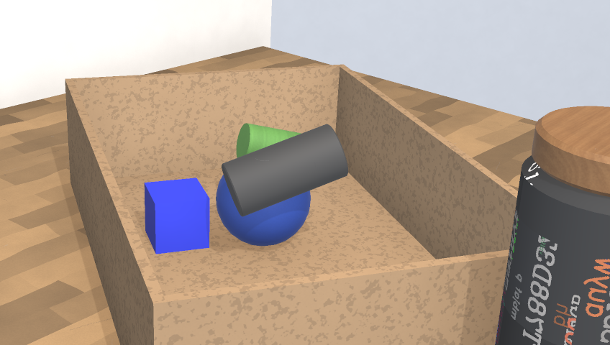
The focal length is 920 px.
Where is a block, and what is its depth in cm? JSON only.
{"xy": [177, 215], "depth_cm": 53.6}
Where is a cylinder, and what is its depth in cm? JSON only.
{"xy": [285, 169], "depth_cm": 49.7}
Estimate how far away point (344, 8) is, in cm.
310.0
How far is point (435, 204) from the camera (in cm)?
54.7
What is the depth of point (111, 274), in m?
0.47
